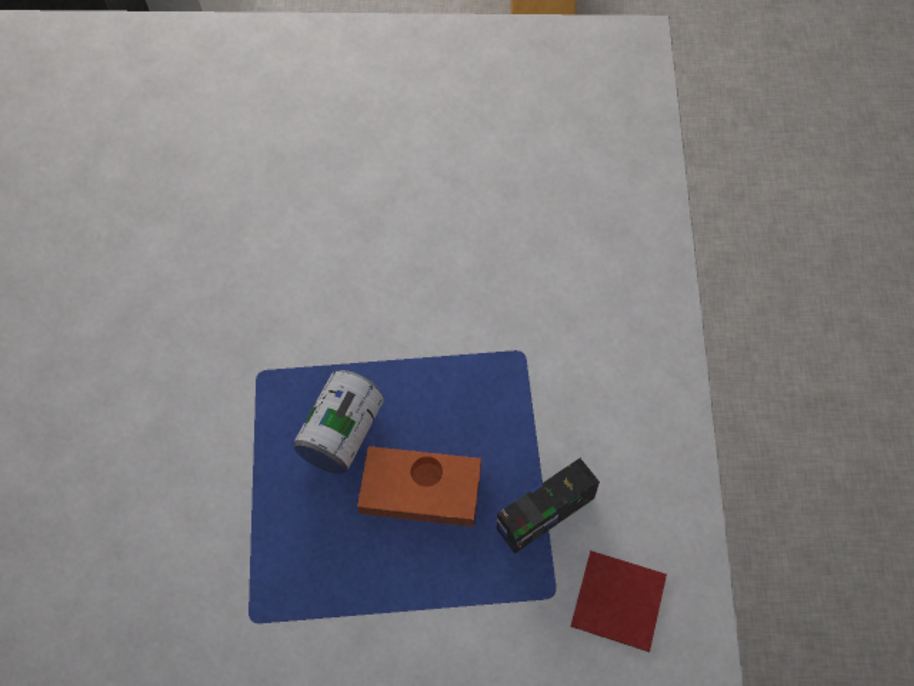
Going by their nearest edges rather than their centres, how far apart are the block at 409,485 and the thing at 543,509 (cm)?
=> 2.7
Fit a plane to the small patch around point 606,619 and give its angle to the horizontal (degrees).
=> 0
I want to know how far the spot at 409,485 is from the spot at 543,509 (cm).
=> 16.7
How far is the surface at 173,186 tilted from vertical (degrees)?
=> 90
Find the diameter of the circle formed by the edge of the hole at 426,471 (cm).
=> 3.9
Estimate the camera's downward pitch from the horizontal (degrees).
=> 61
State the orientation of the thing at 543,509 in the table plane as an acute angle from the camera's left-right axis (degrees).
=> 34
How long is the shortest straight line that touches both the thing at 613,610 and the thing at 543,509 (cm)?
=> 4.8
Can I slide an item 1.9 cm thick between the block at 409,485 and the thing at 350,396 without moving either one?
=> No
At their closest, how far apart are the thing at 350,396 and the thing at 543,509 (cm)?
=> 19.1
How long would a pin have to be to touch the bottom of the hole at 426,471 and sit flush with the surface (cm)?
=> 2.2
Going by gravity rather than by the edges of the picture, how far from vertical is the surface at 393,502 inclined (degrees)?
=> 89
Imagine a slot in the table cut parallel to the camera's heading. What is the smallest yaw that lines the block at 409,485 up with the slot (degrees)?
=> 81
